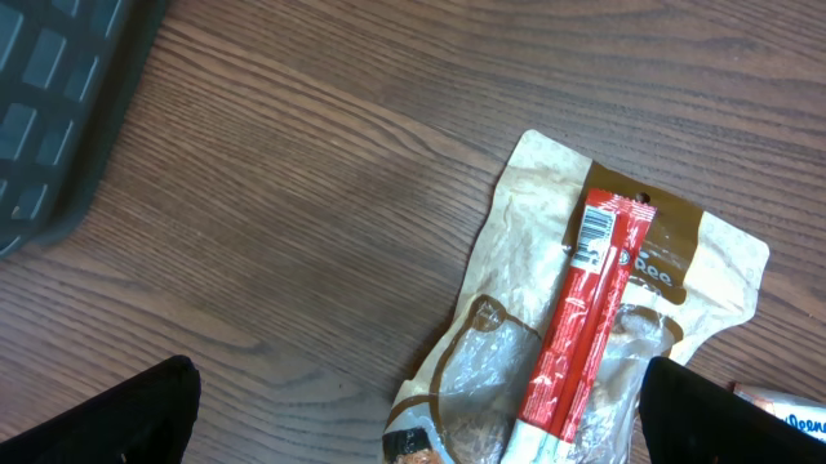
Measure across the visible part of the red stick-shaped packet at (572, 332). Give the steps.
Physical span ≈ 2.7 cm
Edges: (550, 325), (605, 343)
Span in the image = √((605 − 550)² + (343 − 325)²) = 58 px
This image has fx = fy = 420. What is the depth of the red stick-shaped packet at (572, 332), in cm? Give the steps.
Depth = focal length × physical span ÷ span in the image = 420 × 2.7 ÷ 58 = 19.6 cm
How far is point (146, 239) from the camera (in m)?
0.265
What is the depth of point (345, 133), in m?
0.258
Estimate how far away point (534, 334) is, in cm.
22.6
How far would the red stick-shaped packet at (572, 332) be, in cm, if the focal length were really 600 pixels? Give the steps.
Depth = focal length × physical span ÷ span in the image = 600 × 2.7 ÷ 58 = 27.9 cm
